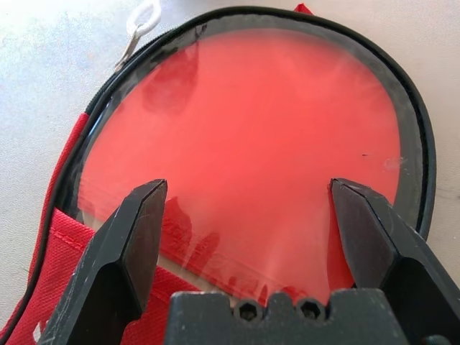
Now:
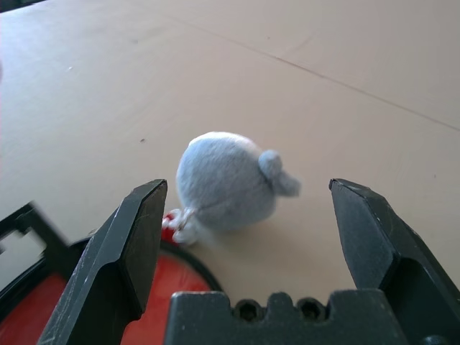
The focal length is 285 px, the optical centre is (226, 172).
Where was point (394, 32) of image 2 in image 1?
out of view
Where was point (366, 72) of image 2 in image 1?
out of view
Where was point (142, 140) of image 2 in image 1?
out of view
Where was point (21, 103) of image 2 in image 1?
out of view
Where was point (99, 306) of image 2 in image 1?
on the gripper
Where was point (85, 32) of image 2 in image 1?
out of view
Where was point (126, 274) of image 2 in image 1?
on the gripper
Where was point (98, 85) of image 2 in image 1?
out of view
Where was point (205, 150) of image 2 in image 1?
out of view
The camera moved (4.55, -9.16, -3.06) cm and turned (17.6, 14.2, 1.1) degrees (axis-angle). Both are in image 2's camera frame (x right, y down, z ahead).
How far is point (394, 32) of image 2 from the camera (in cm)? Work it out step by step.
Same point in image 1: out of view, so can't triangulate
Depth by eye ≈ 50.0 cm
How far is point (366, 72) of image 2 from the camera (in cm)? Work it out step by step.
Same point in image 1: out of view, so can't triangulate
Depth by eye ≈ 41.3 cm
